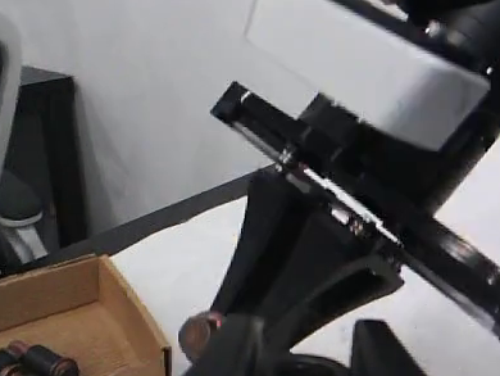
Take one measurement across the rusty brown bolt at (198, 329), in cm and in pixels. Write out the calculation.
True size ≈ 1.9 cm
Opposite edges: (183, 352), (211, 312)
Size in pixels = sqrt((211 - 183)^2 + (352 - 312)^2) = 49 px
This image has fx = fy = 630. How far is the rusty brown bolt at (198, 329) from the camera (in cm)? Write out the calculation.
Depth = focal length * true size / size in pixels = 630 * 1.9 / 49 = 24.4 cm
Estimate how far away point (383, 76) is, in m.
0.18
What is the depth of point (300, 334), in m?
0.25
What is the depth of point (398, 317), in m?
0.49
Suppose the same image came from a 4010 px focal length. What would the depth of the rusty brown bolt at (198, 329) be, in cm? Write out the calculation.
Depth = focal length * true size / size in pixels = 4010 * 1.9 / 49 = 155.5 cm
